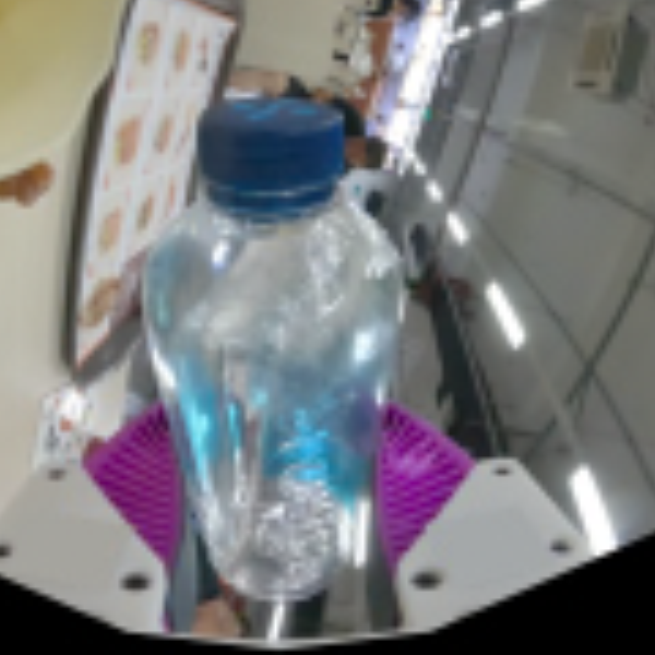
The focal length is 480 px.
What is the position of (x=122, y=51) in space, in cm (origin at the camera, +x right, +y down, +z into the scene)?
(-14.7, -19.2, 27.7)

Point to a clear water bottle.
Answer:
(270, 373)

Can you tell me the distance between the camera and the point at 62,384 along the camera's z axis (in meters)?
0.426

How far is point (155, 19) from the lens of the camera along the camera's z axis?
0.307 m

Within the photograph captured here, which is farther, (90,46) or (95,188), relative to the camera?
(95,188)

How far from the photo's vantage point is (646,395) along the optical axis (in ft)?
9.571

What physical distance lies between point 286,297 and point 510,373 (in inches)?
213.76

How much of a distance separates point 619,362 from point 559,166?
2.589 metres

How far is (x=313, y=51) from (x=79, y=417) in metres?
0.623

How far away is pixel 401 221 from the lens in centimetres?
818.9

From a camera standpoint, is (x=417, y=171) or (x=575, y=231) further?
(x=417, y=171)

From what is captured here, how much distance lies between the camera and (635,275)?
3.318m

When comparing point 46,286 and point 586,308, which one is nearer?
point 46,286

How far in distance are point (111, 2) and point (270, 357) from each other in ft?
0.399

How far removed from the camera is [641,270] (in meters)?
3.256

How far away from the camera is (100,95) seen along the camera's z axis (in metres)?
0.286

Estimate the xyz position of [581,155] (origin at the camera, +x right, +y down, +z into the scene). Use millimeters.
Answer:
(2797, -1669, 4380)

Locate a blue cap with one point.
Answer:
(275, 155)

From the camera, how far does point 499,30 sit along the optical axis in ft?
20.079
